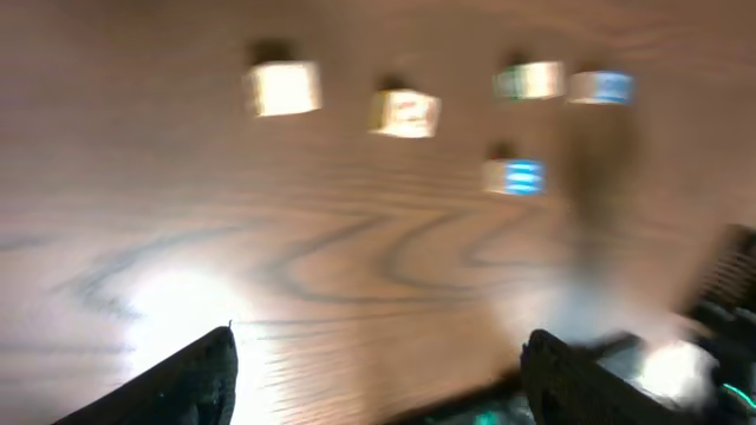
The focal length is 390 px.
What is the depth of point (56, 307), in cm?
22.0
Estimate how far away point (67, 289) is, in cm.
22.1
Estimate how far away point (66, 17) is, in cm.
20.1
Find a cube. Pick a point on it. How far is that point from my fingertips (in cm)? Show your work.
Where the fingertips would meet: at (377, 349), depth ≈ 9.5 cm
Cube: at (405, 110), depth ≈ 27.9 cm
Forward = object depth - fingertip depth = 27.9 - 9.5 = 18.4 cm
Right of the fingertips ≈ 1.9 cm
Down from the fingertips ≈ -10.9 cm
Straight-line distance = sqrt(forward^2 + right^2 + down^2) = sqrt(18.4^2 + 1.9^2 + (-10.9)^2) = 21.5 cm
